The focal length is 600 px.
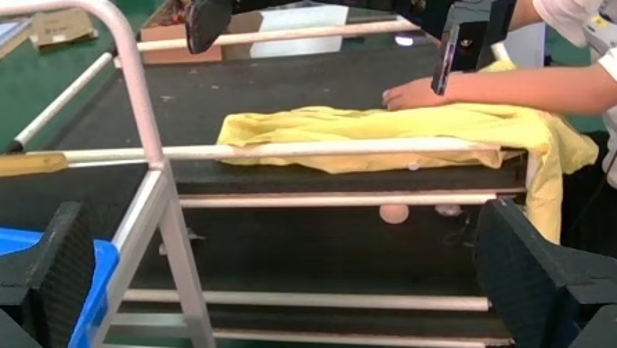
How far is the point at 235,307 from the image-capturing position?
4.807 feet

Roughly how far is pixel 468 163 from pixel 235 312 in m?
0.646

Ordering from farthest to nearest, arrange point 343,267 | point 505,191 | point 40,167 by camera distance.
point 343,267 > point 505,191 > point 40,167

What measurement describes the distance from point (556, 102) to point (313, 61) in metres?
0.900

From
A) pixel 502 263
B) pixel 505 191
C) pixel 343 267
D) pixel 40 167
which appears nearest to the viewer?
pixel 502 263

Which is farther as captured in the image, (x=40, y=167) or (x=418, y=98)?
(x=418, y=98)

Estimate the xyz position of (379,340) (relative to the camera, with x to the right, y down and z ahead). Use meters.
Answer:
(0.162, 0.389, 1.416)

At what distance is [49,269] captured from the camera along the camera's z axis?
0.120 meters

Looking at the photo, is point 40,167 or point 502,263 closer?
point 502,263

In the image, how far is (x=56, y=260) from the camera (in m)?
0.125

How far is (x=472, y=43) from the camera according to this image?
0.891 feet

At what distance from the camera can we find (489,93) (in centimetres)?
127.2

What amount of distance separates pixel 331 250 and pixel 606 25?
2.701 feet

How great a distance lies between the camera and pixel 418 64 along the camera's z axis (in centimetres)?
189.9

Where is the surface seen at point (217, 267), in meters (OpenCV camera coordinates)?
(-0.238, 0.243, 1.546)

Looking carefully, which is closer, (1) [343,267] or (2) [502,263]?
(2) [502,263]

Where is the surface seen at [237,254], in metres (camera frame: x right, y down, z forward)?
(-0.193, 0.216, 1.589)

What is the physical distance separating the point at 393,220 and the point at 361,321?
0.361m

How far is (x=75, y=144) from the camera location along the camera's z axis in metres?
1.432

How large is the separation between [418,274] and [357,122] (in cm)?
46.5

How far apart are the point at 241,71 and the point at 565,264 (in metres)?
1.798

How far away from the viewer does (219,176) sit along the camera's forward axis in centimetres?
124.6

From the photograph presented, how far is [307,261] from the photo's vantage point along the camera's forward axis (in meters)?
1.597
